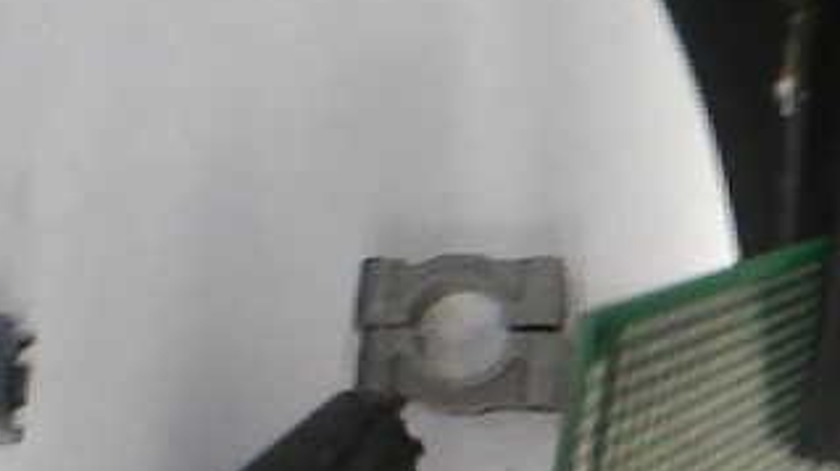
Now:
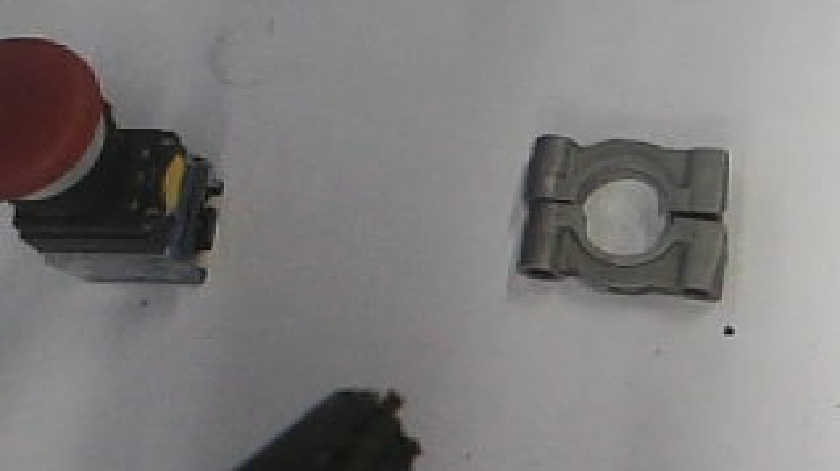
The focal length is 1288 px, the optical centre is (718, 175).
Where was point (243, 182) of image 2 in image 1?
[56, 328]
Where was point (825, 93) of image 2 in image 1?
[656, 185]
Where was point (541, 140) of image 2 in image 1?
[366, 263]
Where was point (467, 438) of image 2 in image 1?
out of view
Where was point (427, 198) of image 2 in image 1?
[252, 333]
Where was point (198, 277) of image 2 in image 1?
[14, 436]
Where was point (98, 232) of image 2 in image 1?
out of view
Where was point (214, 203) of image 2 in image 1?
[26, 357]
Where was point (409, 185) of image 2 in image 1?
[231, 321]
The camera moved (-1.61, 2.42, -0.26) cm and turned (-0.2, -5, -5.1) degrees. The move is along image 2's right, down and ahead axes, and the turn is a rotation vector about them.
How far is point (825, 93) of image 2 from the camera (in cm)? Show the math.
Same point in image 1: (656, 185)
Lens distortion: small
With the camera's turn undone = (656, 185) rotated by (0.2, 5, 5.1) degrees = (768, 180)
Parallax in y = 180 - 93 = 87 px
Pixels from centre = 180 - 175 = 5 px
Depth = (focal length * move down - pixels from centre * move ahead) / parallax = (1288 * 2.42 - 5 * (-0.26)) / 87 = (3116.96 - (-1.3)) / 87 = 3118.26 / 87 = 35.8 cm
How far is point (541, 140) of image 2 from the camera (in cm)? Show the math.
Same point in image 1: (366, 263)
Lens distortion: small
With the camera's turn undone = (366, 263) rotated by (0.2, 5, 5.1) degrees = (478, 231)
Parallax in y = 231 - 140 = 91 px
Pixels from centre = 231 - 175 = 56 px
Depth = (focal length * move down - pixels from centre * move ahead) / parallax = (1288 * 2.42 - 56 * (-0.26)) / 91 = (3116.96 - (-14.56)) / 91 = 3131.52 / 91 = 34.4 cm
